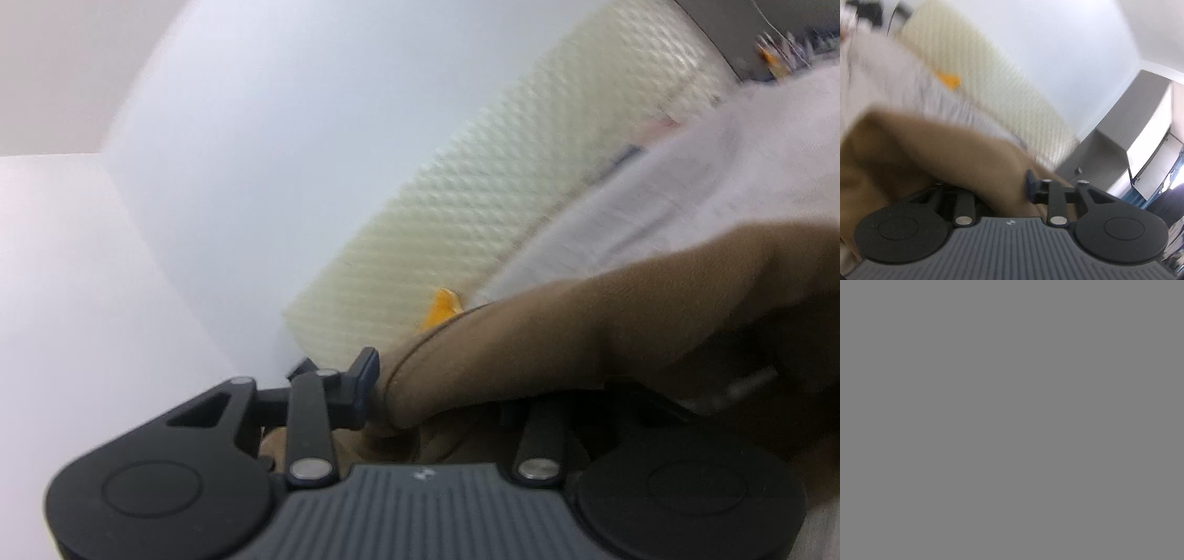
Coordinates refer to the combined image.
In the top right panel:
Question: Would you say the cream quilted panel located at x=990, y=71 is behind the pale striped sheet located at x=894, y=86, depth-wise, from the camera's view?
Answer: Yes.

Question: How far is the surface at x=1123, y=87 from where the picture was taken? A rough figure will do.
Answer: Approximately 1.7 metres.

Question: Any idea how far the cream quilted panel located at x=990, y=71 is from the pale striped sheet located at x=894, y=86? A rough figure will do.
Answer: Approximately 0.7 metres.

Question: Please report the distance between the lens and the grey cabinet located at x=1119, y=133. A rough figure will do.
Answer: Approximately 1.5 metres.

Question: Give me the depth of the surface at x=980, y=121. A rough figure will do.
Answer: Approximately 0.8 metres.

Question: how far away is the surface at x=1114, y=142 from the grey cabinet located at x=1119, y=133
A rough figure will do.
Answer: Approximately 0.1 metres.

